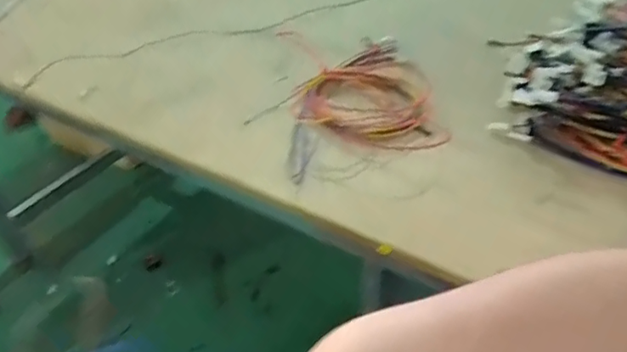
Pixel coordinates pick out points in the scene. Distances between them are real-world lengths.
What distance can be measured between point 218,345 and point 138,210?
479 mm

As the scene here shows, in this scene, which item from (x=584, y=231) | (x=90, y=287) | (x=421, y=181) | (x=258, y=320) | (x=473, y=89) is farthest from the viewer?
(x=90, y=287)

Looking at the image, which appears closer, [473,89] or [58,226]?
[473,89]

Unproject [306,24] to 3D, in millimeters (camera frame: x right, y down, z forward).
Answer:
(-14, -293, 1094)

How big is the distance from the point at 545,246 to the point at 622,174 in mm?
160

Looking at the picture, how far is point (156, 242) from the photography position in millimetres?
1646

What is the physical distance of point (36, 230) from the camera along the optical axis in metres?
1.49

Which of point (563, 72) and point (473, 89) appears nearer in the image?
point (563, 72)

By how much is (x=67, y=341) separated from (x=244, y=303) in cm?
50.1

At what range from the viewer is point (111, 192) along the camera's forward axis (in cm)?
153.6

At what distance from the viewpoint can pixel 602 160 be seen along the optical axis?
2.114ft

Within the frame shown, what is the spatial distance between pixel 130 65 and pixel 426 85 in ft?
1.60

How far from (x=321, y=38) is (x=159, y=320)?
796mm

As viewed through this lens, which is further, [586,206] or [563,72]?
[563,72]

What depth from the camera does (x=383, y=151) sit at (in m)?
0.68

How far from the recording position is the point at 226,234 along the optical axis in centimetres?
154.0

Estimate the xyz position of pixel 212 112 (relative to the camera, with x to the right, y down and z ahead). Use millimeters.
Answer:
(-171, -108, 964)

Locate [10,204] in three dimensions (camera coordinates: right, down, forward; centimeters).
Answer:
(-76.6, 7.3, 144.1)

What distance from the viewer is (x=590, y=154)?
65.3cm

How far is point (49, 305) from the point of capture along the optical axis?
58.53 inches

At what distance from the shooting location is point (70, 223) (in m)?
1.52

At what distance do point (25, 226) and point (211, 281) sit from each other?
0.51 meters

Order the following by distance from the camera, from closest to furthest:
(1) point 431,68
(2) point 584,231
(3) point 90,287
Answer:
(2) point 584,231 → (1) point 431,68 → (3) point 90,287
